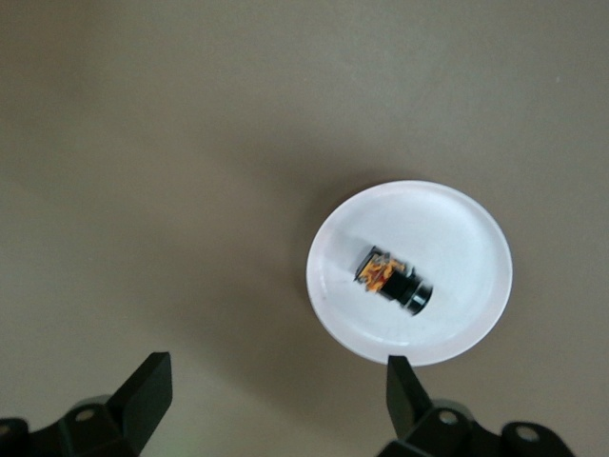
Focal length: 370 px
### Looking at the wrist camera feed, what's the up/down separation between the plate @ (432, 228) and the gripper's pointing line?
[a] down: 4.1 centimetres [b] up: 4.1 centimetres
b

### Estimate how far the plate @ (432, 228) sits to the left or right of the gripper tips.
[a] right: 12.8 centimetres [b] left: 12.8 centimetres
a

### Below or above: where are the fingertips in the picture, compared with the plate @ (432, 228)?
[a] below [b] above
a

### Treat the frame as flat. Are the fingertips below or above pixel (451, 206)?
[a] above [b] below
b

